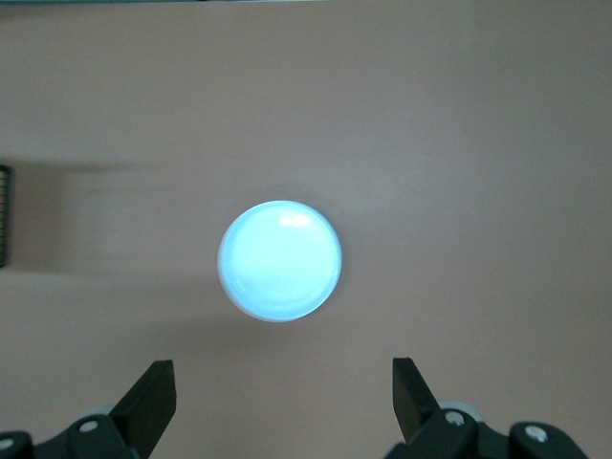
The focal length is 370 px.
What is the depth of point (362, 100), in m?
0.585
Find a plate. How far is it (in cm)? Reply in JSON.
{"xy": [279, 259], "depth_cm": 58.3}
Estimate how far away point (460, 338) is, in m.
0.587
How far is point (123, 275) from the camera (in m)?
0.582
